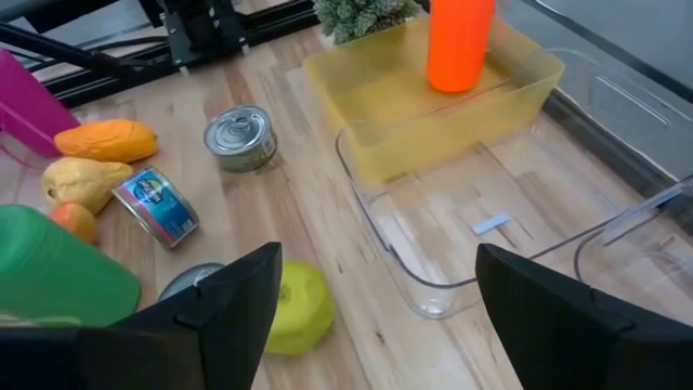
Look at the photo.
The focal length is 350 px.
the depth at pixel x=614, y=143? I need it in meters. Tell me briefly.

0.378 metres.

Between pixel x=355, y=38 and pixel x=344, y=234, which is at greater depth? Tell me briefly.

That would be pixel x=355, y=38.

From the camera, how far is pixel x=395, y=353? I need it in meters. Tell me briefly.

I'd say 0.300 metres.

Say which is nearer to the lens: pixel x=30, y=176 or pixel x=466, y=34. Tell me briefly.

Pretty sure it's pixel x=466, y=34.

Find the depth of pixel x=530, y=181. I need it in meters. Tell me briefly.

0.380 metres or so.

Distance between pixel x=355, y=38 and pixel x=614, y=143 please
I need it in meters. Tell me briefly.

0.327 metres

